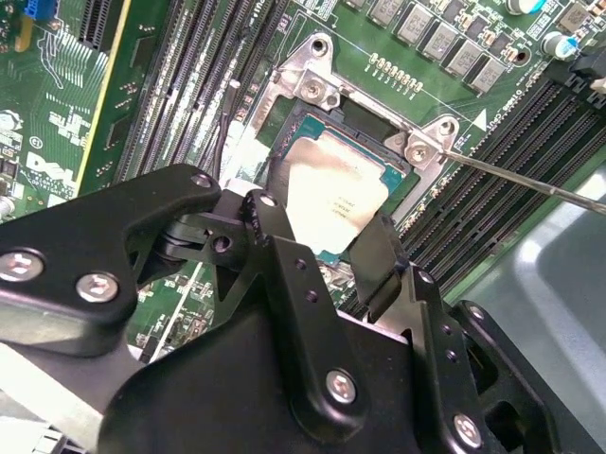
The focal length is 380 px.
Can you measure point (93, 128) to point (411, 108) in m? No need to be exact. Tell me briefly. Answer: They're about 0.11 metres apart.
In terms of distance to the camera, which is greater: point (411, 108) or point (408, 440)? Tell me briefly. Answer: Point (411, 108), I'd say.
Depth ordering question: point (93, 128) in front of point (426, 428) relative to the camera? Reply YES or NO. Answer: NO
Estimate the distance from the camera to point (432, 293). Give it in m. No need to be exact. Tell me briefly. Answer: Roughly 0.11 metres.
Would you say point (352, 15) lies more than 0.3 metres from where the camera is? Reply YES or NO. Answer: NO
How far back from the lens is point (375, 13) in m? No need to be exact. Tell me briefly. Answer: It's about 0.12 metres away.
What's the length of the vector from point (426, 428) to point (375, 13) in m? No need to be exact. Tell me briefly. Answer: Looks like 0.12 metres.
